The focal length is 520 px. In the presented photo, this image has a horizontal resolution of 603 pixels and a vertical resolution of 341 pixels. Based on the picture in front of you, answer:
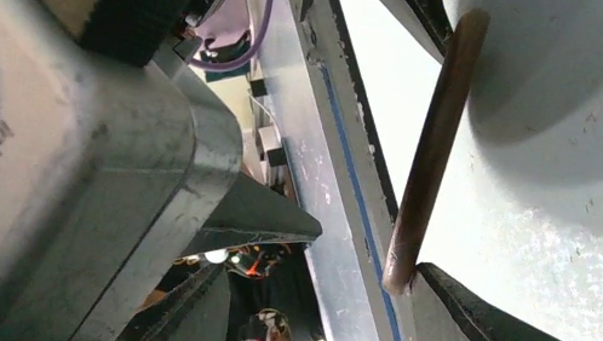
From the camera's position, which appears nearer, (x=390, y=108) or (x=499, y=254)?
(x=499, y=254)

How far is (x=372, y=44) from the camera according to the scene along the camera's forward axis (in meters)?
0.30

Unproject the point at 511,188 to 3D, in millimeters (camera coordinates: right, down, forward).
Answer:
(73, 6, 178)

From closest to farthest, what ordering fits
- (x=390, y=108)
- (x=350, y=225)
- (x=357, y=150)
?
(x=390, y=108)
(x=357, y=150)
(x=350, y=225)

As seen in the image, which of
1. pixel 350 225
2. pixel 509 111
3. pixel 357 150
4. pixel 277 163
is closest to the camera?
pixel 509 111

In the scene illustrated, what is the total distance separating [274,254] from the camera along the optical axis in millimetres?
965

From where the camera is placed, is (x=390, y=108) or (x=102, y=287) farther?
(x=390, y=108)

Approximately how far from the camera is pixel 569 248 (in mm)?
151

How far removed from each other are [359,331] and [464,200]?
1.101 ft

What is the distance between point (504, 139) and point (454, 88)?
38mm

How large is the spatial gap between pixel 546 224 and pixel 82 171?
0.495 feet

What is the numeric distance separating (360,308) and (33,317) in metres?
0.44

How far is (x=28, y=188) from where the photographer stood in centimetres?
4.7

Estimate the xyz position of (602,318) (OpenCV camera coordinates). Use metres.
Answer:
(0.086, 0.042, 0.141)

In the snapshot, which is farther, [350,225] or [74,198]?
[350,225]

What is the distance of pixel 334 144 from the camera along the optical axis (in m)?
0.43

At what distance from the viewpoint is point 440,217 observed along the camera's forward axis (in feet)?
0.82

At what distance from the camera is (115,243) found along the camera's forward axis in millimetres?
57

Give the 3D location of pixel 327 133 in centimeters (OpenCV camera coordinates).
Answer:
(2.3, -3.1, 45.0)

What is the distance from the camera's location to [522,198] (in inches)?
6.78

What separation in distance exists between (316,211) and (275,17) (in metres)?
0.23

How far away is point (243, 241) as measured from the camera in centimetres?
18.1

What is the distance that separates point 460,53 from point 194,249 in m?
0.10
